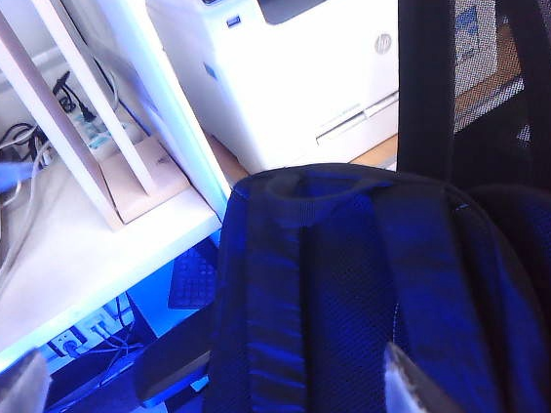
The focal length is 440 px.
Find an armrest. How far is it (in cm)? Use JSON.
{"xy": [176, 359], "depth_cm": 53.2}
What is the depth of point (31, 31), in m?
0.907
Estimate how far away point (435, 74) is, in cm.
45.6
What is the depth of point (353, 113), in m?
0.616
